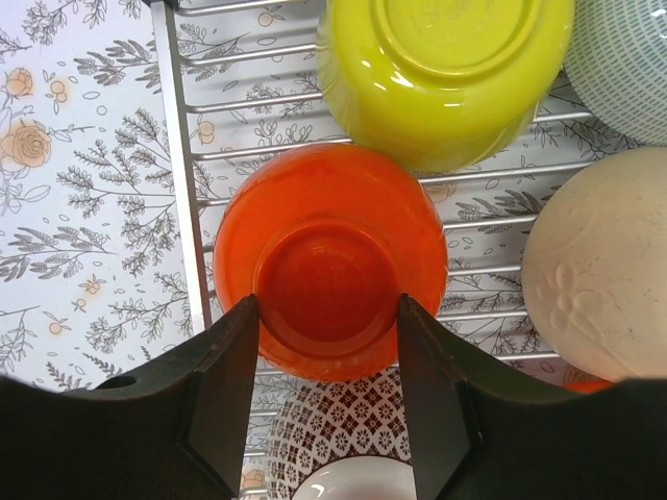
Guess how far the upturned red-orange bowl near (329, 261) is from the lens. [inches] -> The upturned red-orange bowl near (329, 261) sits about 5.7 in away.
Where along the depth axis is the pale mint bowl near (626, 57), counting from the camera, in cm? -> About 16.1 cm from the camera.
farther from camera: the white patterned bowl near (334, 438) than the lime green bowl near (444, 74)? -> Yes.
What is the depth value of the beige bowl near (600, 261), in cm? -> 15.9 cm.
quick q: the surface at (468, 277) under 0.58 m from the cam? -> Yes.
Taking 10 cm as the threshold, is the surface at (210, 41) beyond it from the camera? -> Yes.
